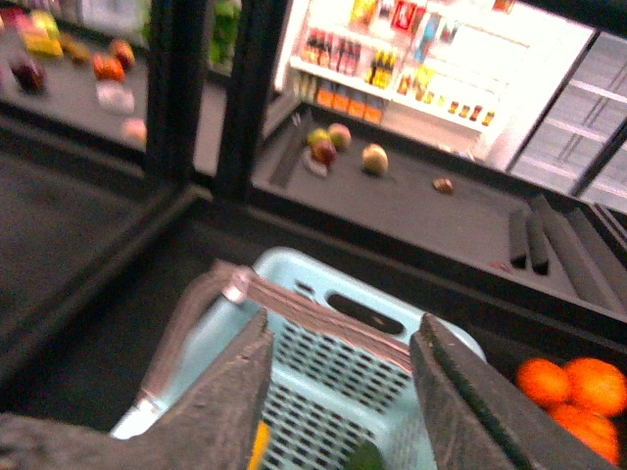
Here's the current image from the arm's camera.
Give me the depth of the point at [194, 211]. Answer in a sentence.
Along the camera's viewing axis, the point at [194, 211] is 0.822 m out.
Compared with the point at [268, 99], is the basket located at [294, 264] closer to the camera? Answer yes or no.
Yes.
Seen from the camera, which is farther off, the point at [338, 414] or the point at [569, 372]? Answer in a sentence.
Of the point at [338, 414] and the point at [569, 372], the one with the larger depth is the point at [569, 372].
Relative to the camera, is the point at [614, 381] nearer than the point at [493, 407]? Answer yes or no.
No.
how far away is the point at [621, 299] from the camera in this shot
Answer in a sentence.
From the viewpoint of this photo, the point at [621, 299] is 1.065 m away.
